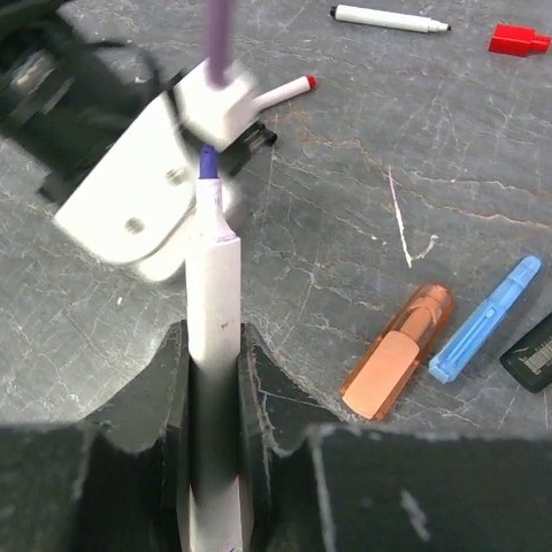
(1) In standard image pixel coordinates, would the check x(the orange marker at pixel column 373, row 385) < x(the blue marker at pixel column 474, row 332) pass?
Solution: yes
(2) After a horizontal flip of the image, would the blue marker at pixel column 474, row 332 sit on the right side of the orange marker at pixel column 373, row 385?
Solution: no
